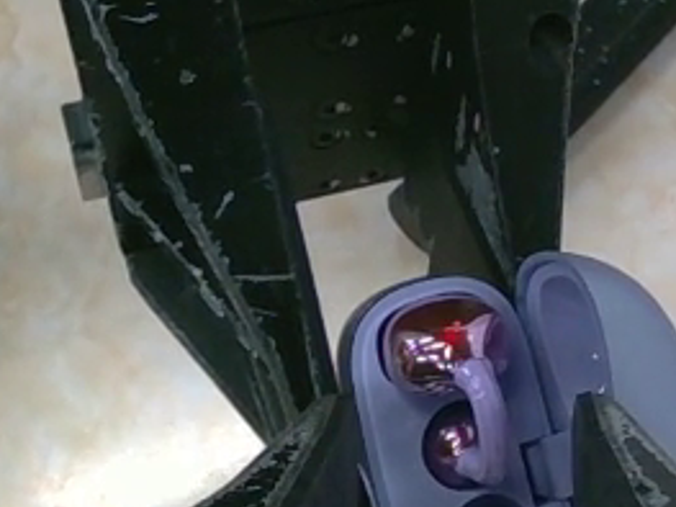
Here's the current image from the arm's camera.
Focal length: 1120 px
Q: What's the range from the camera to point (327, 52)? No need to be exact. Write numbers in words.
A: nineteen centimetres
Q: 30 centimetres — is point (230, 93) closer than that to the camera?
A: yes
Q: Any idea how far point (19, 405) is from point (327, 52)? No need to be exact. Write numbers in words.
A: thirty-two centimetres
